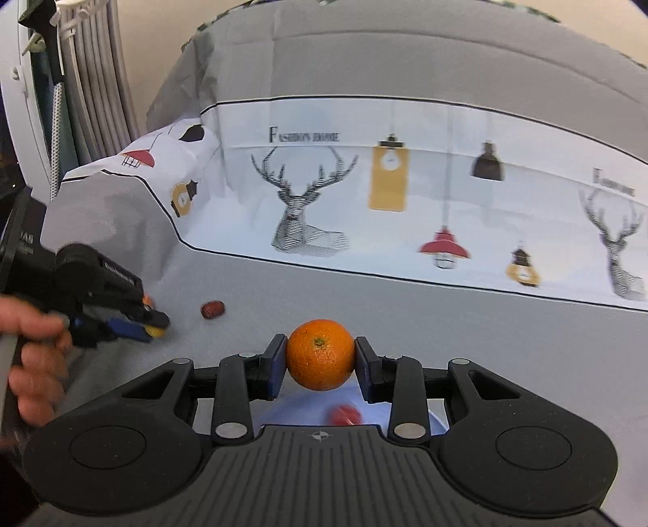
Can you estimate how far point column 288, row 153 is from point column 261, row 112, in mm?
As the crow flies, point column 261, row 112 to point column 288, row 153 is 96 mm.
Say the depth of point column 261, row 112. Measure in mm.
The estimated depth of point column 261, row 112 from the camera is 490 mm.
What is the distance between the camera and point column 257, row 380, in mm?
Point column 257, row 380 lies at roughly 95 mm from the camera.
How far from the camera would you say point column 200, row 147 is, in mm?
Point column 200, row 147 sits 513 mm from the camera.
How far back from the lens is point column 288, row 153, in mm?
Point column 288, row 153 is at a depth of 512 mm.
